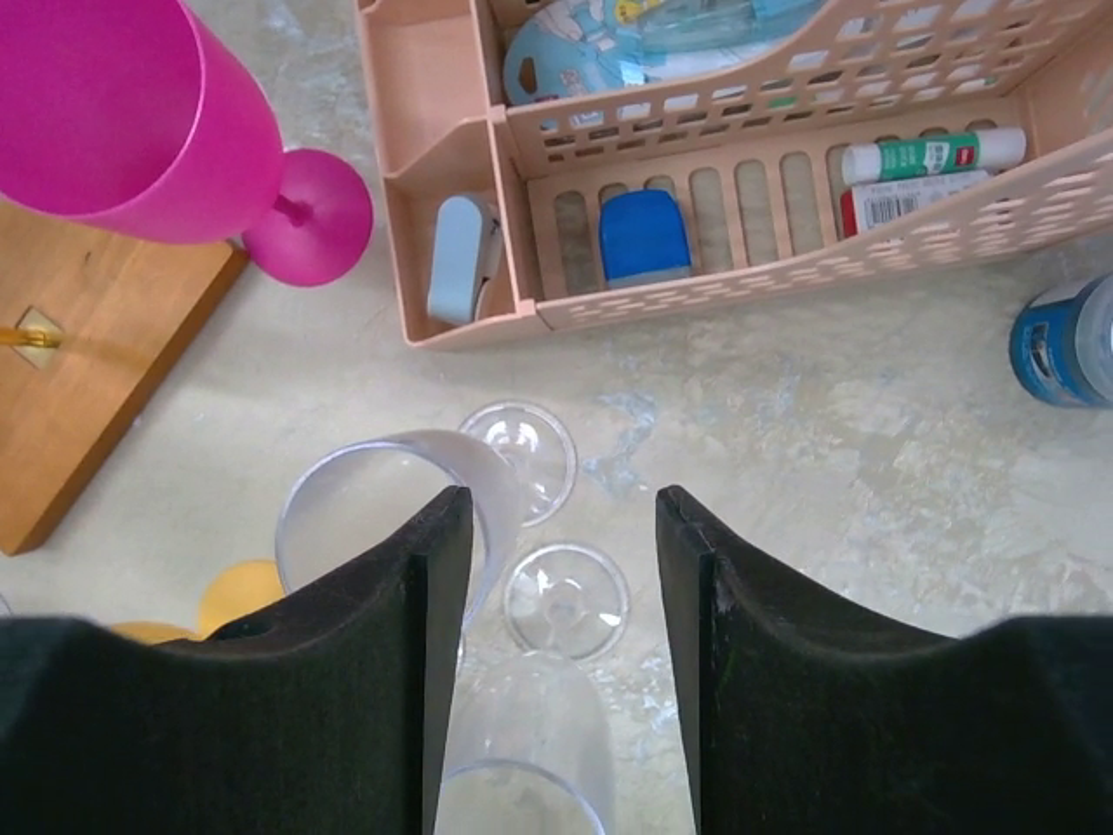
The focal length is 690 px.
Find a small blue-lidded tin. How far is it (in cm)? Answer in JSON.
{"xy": [1061, 347], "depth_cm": 31.0}
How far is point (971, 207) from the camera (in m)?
0.207
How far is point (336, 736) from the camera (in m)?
0.064
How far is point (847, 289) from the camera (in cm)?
35.7
